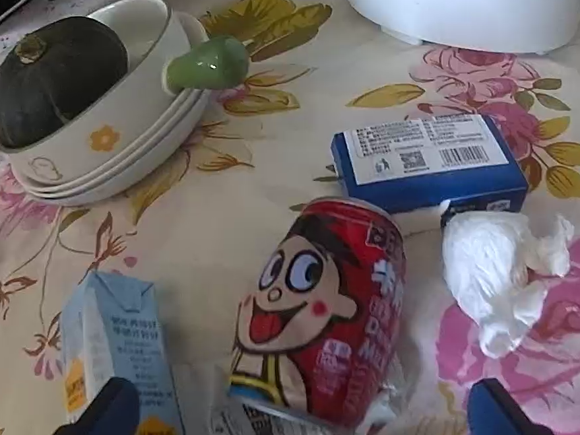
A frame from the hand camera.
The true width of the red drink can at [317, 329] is 0.06 metres.
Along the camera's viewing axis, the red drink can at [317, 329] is 0.13 metres out.
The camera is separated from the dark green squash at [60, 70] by 0.18 metres.
